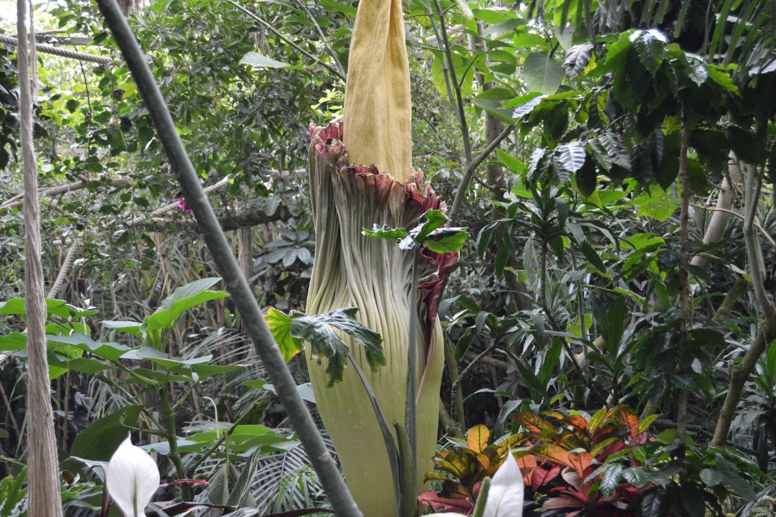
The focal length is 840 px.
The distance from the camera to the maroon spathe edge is 6.2 feet.
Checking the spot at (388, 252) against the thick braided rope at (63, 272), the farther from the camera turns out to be the thick braided rope at (63, 272).
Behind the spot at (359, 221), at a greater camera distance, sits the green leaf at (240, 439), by 1.5 feet.
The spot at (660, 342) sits 6.9 feet from the camera.
